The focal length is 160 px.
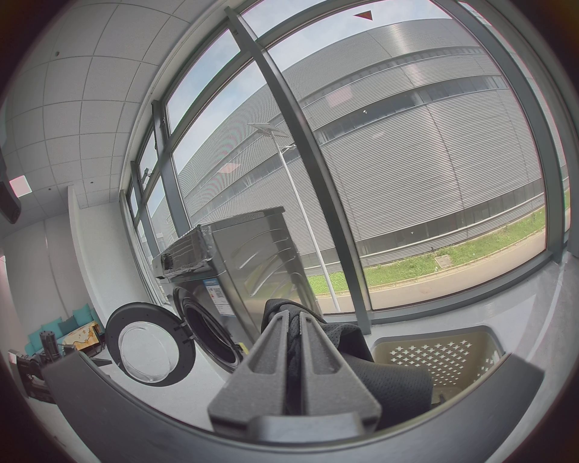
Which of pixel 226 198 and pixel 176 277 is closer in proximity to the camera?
pixel 176 277

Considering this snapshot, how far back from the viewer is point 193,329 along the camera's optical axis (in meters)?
0.57

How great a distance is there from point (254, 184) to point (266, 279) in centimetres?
74.0

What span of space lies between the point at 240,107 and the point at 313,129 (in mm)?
617

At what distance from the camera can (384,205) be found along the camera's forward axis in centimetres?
71.1

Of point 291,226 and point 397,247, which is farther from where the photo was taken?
point 291,226

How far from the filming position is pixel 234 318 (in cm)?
34.5

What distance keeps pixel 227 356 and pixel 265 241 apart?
0.56m

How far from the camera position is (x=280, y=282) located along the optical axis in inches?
20.22

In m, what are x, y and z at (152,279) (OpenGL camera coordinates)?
(-3.079, -1.099, -2.727)

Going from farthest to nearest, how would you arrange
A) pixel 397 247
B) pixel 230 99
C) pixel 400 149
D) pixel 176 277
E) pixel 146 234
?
pixel 146 234 → pixel 230 99 → pixel 397 247 → pixel 400 149 → pixel 176 277

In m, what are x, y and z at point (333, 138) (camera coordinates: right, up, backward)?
(0.228, 0.484, -0.731)

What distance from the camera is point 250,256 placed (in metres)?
0.43

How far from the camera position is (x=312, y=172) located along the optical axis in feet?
2.27

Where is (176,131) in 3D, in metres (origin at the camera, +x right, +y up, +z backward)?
(-1.217, 1.068, -1.274)

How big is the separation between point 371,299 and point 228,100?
69.42 inches

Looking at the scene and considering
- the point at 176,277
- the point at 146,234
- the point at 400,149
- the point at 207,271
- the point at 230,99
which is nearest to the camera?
the point at 207,271

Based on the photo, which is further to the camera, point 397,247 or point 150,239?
point 150,239

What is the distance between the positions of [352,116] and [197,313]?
1.22 m

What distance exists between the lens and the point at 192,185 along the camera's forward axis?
137.4 cm

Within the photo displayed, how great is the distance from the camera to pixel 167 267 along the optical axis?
1.498ft

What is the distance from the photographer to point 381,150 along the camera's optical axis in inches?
25.41

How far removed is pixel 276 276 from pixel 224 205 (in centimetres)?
91.7
